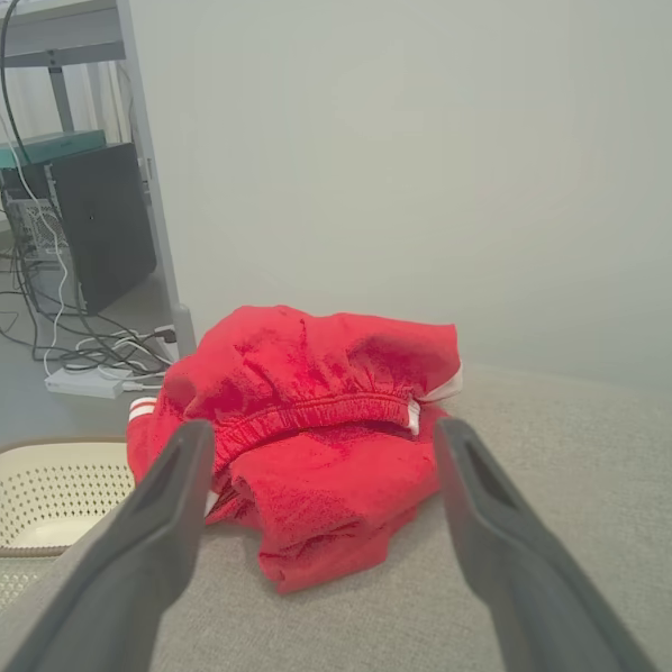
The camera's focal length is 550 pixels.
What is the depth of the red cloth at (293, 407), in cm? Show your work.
Actual size ≈ 15.0 cm
Opposite edges: (272, 580), (305, 313)
Apparent size = √((305 − 272)² + (580 − 313)²) = 269 px
Depth = focal length × actual size ÷ apparent size = 550 × 15.0 ÷ 269 = 30.7 cm
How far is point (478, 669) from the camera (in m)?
0.246
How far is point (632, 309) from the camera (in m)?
0.700
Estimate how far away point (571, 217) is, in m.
0.681
